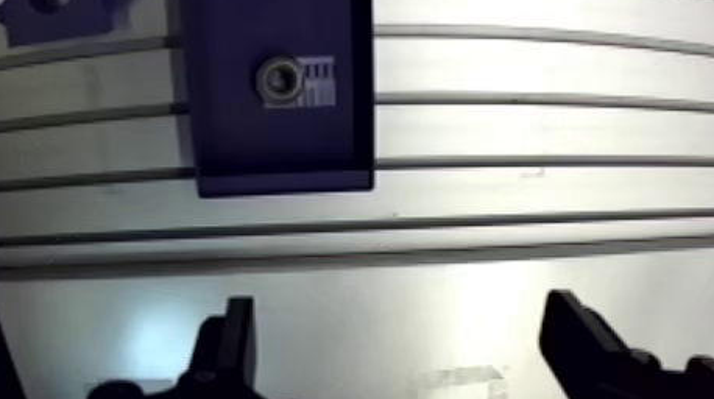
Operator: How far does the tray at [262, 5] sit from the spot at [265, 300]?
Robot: 23cm
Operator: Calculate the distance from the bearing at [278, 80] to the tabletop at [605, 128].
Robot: 26cm
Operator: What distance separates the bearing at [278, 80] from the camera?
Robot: 41cm
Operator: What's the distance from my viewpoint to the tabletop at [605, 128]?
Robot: 46cm
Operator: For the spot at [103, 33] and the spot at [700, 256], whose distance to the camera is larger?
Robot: the spot at [700, 256]
